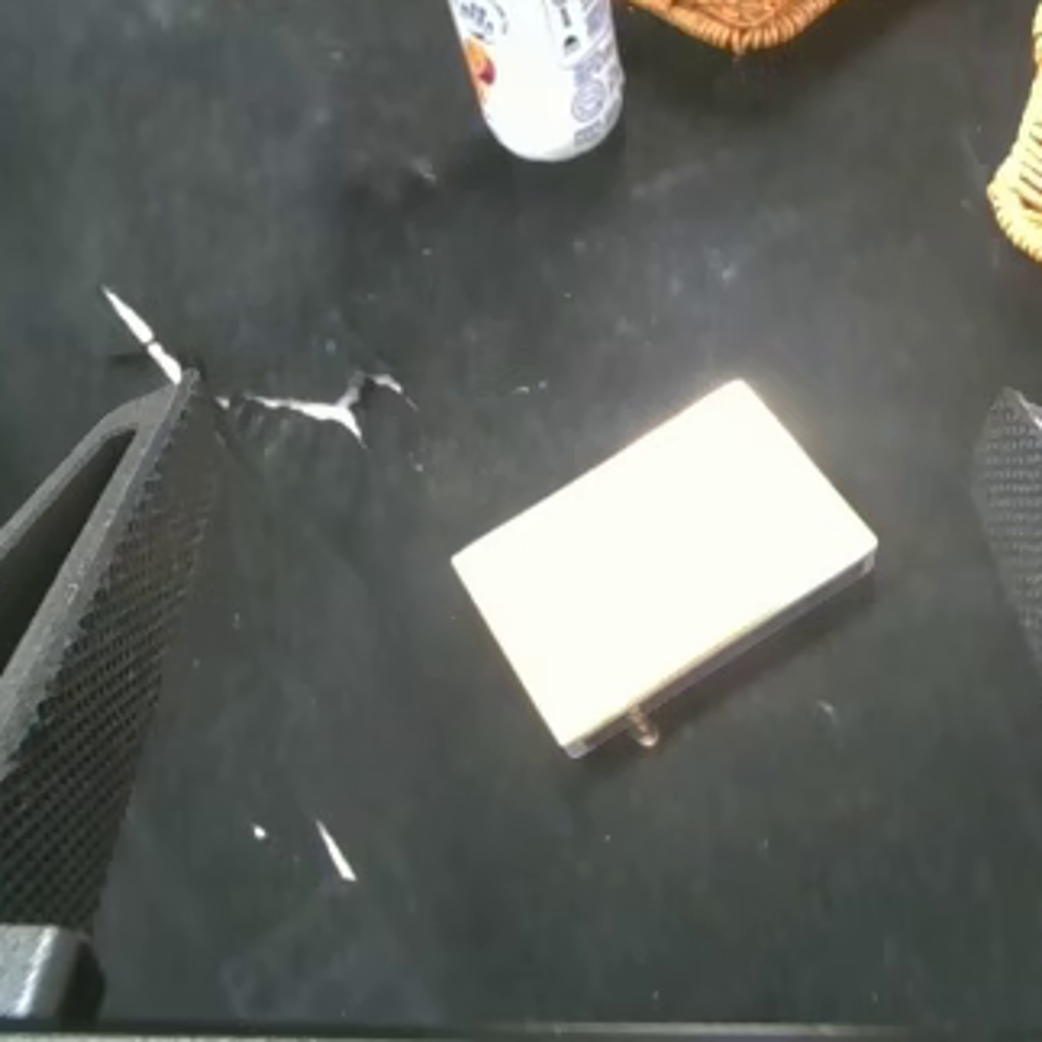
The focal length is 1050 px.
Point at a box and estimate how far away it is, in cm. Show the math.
Pixel: (669, 566)
Edge pixels: (516, 673), (824, 478)
Size in the image = sqrt((824 - 516)**2 + (673 - 478)**2) = 365 px
True size ~ 9.6 cm
Depth = focal length * true size / size in the image = 1050 * 9.6 / 365 = 27.6 cm
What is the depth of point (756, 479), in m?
0.28
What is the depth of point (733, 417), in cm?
29.3
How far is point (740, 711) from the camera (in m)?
0.27
